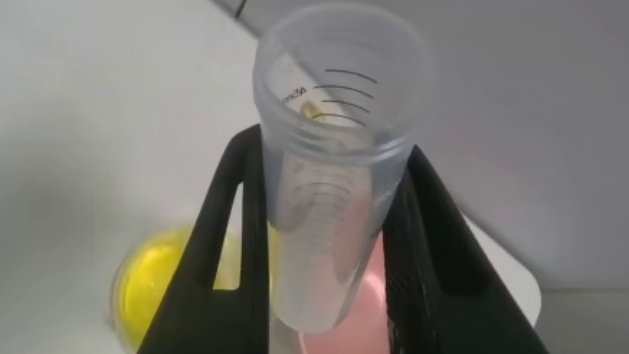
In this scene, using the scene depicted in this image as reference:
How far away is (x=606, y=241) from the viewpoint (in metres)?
0.38

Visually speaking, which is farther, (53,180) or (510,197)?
(510,197)

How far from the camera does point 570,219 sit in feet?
1.24

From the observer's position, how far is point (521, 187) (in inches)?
14.85

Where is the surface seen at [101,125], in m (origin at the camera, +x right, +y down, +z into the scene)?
(-0.155, -0.037, 0.329)

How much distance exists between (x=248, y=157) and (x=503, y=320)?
0.07 meters

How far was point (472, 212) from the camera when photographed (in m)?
0.44

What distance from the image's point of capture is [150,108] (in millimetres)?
345

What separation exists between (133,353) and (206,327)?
0.27m

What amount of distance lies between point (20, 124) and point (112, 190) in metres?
0.08

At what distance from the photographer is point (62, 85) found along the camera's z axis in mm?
324

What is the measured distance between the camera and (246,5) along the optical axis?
0.37 meters

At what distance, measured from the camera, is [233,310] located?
7.6cm

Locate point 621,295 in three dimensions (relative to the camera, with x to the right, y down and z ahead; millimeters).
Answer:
(268, 104, 427)

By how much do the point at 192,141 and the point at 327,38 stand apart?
260 mm

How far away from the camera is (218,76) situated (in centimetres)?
37.2

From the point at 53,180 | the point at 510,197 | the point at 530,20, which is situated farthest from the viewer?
the point at 510,197

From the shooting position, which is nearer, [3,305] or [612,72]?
[612,72]

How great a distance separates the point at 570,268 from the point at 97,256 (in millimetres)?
397

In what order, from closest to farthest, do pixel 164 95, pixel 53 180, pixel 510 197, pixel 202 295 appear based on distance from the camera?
pixel 202 295
pixel 53 180
pixel 164 95
pixel 510 197

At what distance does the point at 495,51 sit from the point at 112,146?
0.866 feet

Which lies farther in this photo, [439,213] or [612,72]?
[612,72]

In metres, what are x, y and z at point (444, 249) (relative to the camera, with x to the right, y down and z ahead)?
(0.024, 0.014, 0.090)
